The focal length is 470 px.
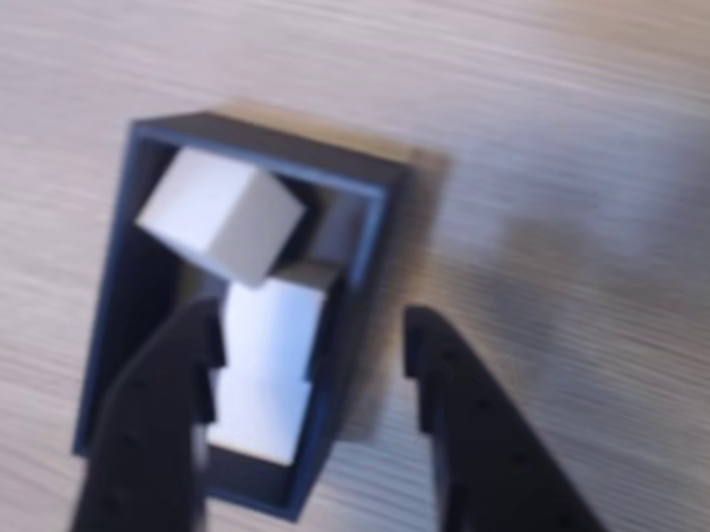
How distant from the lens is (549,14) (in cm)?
14.1

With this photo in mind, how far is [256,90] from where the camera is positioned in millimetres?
148

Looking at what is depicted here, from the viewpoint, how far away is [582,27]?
0.140m

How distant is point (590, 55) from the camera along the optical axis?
140 millimetres

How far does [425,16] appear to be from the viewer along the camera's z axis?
144mm

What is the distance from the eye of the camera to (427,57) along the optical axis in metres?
0.144

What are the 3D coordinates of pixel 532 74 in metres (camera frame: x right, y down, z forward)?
(0.052, -0.056, 0.142)

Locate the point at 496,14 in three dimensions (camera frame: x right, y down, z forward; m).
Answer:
(0.041, -0.074, 0.142)

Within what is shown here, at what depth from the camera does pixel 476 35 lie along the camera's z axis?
0.469ft

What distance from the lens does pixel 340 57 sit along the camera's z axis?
14.5 centimetres

